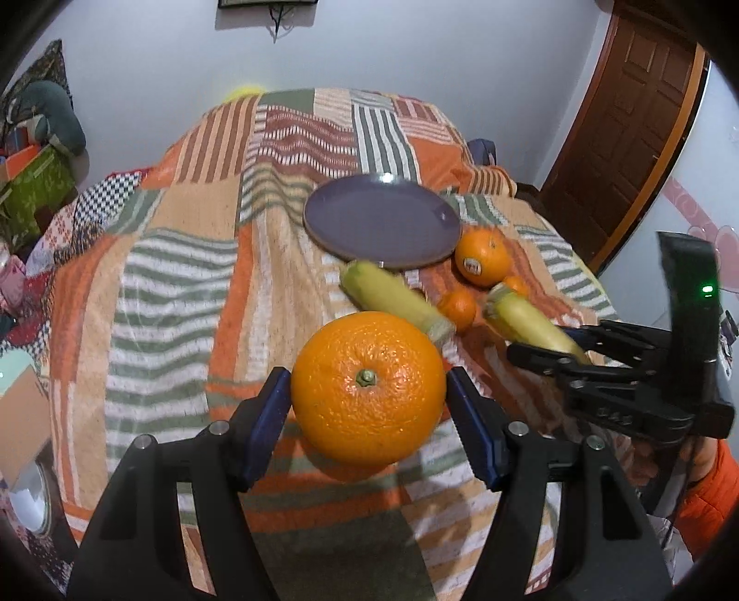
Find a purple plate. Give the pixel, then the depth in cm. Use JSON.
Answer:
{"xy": [384, 221], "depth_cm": 34.5}

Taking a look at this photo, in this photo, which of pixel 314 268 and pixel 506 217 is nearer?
pixel 314 268

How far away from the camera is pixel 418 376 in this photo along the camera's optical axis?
10.3 centimetres

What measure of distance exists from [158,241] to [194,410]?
187 millimetres

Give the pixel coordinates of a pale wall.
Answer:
[160, 69]

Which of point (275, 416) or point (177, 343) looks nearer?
point (275, 416)

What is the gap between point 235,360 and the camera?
0.658 ft

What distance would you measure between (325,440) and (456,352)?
0.16 meters

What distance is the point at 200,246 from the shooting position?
27.0cm

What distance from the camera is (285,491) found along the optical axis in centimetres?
13.9

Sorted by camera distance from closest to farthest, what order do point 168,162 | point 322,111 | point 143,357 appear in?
point 143,357, point 168,162, point 322,111

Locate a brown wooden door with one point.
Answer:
[632,120]

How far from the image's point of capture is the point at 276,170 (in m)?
0.35

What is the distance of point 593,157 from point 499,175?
170.7cm

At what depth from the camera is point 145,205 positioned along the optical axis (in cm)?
28.6

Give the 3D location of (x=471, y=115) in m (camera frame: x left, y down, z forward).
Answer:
(-0.601, -1.080, 1.349)

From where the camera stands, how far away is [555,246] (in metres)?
0.39

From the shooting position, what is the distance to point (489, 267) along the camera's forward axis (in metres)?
0.27

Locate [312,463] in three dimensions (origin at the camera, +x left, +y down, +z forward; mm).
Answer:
(37, 106, 157)

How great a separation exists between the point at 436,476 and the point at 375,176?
0.38 m
